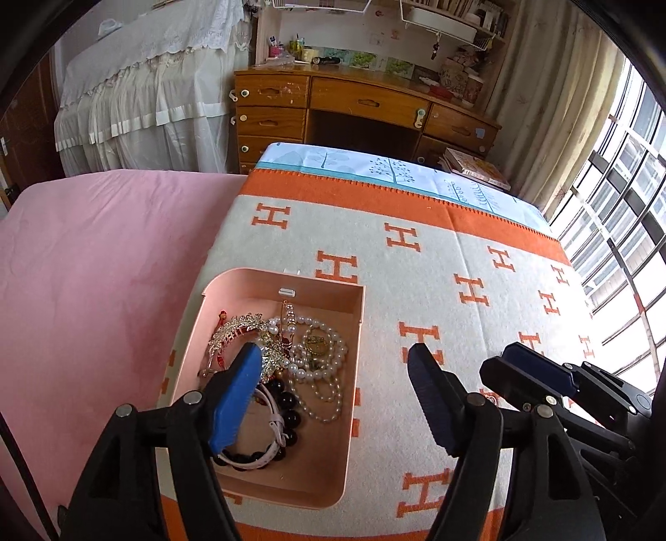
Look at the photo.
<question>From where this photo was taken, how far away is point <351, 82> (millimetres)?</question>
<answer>796 millimetres.</answer>
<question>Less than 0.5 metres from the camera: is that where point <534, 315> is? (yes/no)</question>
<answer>Yes.</answer>
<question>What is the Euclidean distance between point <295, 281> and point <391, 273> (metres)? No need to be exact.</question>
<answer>0.12 metres.</answer>
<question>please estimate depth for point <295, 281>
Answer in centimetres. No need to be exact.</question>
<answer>22 centimetres.</answer>
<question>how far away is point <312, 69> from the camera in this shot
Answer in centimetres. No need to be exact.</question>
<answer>83 centimetres.</answer>
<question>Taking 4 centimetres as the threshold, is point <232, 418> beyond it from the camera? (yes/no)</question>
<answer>Yes.</answer>
